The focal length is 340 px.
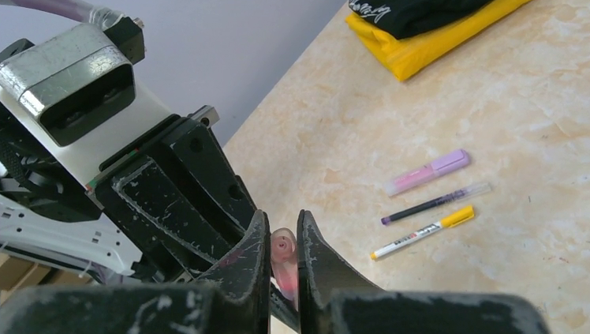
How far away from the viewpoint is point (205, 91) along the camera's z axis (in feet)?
2.57

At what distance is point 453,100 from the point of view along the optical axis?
50.3 centimetres

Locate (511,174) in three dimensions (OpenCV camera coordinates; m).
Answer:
(0.261, 0.009, 0.406)

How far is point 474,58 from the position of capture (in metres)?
0.52

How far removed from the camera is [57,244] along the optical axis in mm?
451

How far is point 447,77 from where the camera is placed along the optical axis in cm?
53.1

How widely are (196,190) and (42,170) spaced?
146 millimetres

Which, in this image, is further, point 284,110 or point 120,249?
point 284,110

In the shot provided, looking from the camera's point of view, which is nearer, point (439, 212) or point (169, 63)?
point (439, 212)

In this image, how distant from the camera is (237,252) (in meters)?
0.10

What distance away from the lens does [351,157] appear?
1.851 ft

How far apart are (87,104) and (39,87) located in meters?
0.02

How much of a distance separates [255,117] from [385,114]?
33.2cm

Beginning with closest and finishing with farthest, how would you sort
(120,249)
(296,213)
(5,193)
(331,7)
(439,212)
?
(5,193) → (439,212) → (120,249) → (296,213) → (331,7)

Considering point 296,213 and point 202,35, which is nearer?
point 296,213

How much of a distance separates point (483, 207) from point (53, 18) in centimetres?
74.1

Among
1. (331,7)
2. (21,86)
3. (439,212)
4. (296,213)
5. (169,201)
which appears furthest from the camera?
(331,7)

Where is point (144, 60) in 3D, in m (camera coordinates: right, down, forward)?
(-0.305, -0.216, 0.693)

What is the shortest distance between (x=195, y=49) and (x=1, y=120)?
58.1cm

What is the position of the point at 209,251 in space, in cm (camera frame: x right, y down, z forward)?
(-4.3, 4.2, 17.1)

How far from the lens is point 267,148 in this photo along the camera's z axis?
70.6cm

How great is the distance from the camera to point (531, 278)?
0.34 metres

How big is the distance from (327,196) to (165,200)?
40.7 cm
